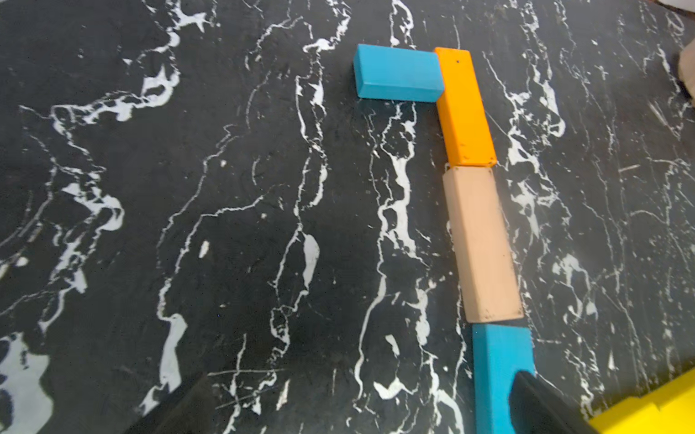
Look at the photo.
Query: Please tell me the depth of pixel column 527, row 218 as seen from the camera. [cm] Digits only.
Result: 21.1
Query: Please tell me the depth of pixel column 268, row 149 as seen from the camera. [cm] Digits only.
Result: 18.4
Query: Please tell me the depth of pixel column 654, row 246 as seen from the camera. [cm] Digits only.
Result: 23.0
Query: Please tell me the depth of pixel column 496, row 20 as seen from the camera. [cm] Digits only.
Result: 26.4
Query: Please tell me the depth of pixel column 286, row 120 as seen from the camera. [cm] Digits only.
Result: 19.1
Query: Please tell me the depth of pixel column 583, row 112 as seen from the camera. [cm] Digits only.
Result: 25.6
